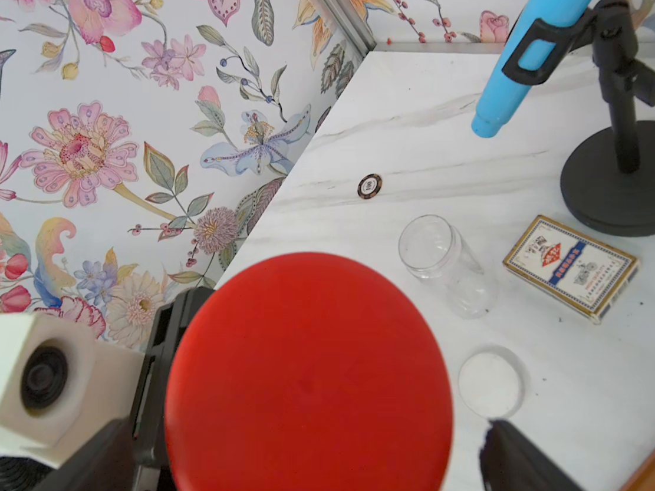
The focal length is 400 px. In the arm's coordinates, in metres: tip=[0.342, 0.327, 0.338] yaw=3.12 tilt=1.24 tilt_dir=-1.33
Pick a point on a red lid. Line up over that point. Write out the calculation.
Red lid: at (307, 417)
Spot straight below the gripper: (310, 449)
Error right in the picture ≈ 0.009 m
Error up in the picture ≈ 0.002 m
Picture right, in the arm's axes = (cos(yaw), sin(yaw)) = (cos(3.12), sin(3.12)) = (-1.000, 0.022)
Picture up, in the arm's axes = (-sin(yaw), cos(yaw)) = (-0.022, -1.000)
Move = error right × picture right + error up × picture up = 0.009 × (-1.000, 0.022) + 0.002 × (-0.022, -1.000) = (-0.009, -0.002) m
Goal = tip + move = (0.342, 0.327) + (-0.009, -0.002) = (0.333, 0.325) m
Distance to move = √((-0.009)² + (-0.002)²) = 0.009 m
Lined up before moving (within 0.02 m)? 0.009 < 0.02, so yes
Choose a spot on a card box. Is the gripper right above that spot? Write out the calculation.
Card box: at (569, 266)
Spot straight below the gripper: (310, 449)
Error right in the picture ≈ 0.071 m
Error up in the picture ≈ 0.181 m
Picture right, in the arm's axes = (cos(yaw), sin(yaw)) = (cos(3.12), sin(3.12)) = (-1.000, 0.022)
Picture up, in the arm's axes = (-sin(yaw), cos(yaw)) = (-0.022, -1.000)
Move = error right × picture right + error up × picture up = 0.071 × (-1.000, 0.022) + 0.181 × (-0.022, -1.000) = (-0.075, -0.179) m
Goal = tip + move = (0.342, 0.327) + (-0.075, -0.179) = (0.267, 0.148) m
Distance to move = √((-0.075)² + (-0.179)²) = 0.194 m
Lined up (within 0.02 m)? 0.194 ≥ 0.02, so no
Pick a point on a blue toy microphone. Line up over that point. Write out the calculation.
Blue toy microphone: at (546, 7)
Spot straight below the gripper: (310, 449)
Error right in the picture ≈ 0.115 m
Error up in the picture ≈ 0.238 m
Picture right, in the arm's axes = (cos(yaw), sin(yaw)) = (cos(3.12), sin(3.12)) = (-1.000, 0.022)
Picture up, in the arm's axes = (-sin(yaw), cos(yaw)) = (-0.022, -1.000)
Move = error right × picture right + error up × picture up = 0.115 × (-1.000, 0.022) + 0.238 × (-0.022, -1.000) = (-0.120, -0.235) m
Goal = tip + move = (0.342, 0.327) + (-0.120, -0.235) = (0.222, 0.092) m
Distance to move = √((-0.120)² + (-0.235)²) = 0.264 m
Lined up before moving (within 0.02 m)? 0.264 ≥ 0.02, so no
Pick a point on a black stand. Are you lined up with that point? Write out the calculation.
Black stand: at (637, 178)
Spot straight below the gripper: (310, 449)
Error right in the picture ≈ 0.148 m
Error up in the picture ≈ 0.237 m
Picture right, in the arm's axes = (cos(yaw), sin(yaw)) = (cos(3.12), sin(3.12)) = (-1.000, 0.022)
Picture up, in the arm's axes = (-sin(yaw), cos(yaw)) = (-0.022, -1.000)
Move = error right × picture right + error up × picture up = 0.148 × (-1.000, 0.022) + 0.237 × (-0.022, -1.000) = (-0.153, -0.234) m
Goal = tip + move = (0.342, 0.327) + (-0.153, -0.234) = (0.189, 0.093) m
Distance to move = √((-0.153)² + (-0.234)²) = 0.280 m
Lined up (within 0.02 m)? 0.280 ≥ 0.02, so no
